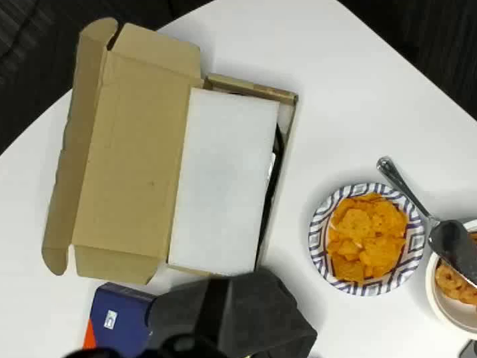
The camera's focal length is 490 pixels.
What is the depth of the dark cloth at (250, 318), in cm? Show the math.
Physical span ≈ 21.8 cm
Endpoints: (158, 297), (316, 333)
Apparent span = √((316 - 158)² + (333 - 297)²) = 162 px
Depth = focal length · physical span / apparent span = 490 · 21.8 / 162 = 65.9 cm
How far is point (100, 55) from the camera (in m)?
0.605
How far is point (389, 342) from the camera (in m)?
0.675
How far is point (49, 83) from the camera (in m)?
1.406
